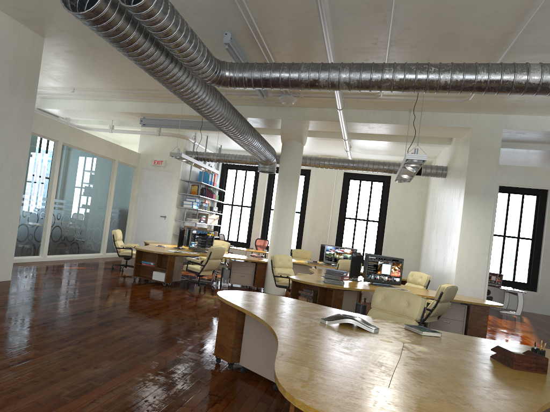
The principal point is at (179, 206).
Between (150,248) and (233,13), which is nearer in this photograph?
(233,13)

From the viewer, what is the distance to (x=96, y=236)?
14.3 meters

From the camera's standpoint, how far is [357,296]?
10216 millimetres

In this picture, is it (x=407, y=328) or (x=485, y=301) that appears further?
(x=485, y=301)

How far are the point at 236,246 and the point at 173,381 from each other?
14.5 m

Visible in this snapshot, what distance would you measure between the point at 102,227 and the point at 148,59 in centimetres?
931

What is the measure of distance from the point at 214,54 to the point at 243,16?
1811mm

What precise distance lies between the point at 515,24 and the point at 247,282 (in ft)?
24.7

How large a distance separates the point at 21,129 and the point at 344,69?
544 centimetres

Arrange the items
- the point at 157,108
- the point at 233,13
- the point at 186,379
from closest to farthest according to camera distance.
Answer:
the point at 186,379 < the point at 233,13 < the point at 157,108

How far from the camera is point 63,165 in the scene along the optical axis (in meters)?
12.3

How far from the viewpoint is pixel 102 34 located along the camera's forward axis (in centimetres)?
504

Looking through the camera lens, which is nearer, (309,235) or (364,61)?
(364,61)

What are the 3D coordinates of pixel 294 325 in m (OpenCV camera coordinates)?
(0.95, 1.00, 3.96)

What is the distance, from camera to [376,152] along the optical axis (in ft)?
50.5

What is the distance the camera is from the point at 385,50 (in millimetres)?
7220

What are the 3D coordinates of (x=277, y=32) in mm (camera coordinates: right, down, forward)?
(1460, -2585, 7087)

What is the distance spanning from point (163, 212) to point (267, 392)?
11.5 m

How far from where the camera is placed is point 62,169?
12.3m

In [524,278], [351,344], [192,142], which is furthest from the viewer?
[524,278]

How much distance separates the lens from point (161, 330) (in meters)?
6.31

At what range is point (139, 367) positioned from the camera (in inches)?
184

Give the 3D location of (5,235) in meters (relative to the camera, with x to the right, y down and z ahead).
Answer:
(-3.05, 0.52, 8.31)
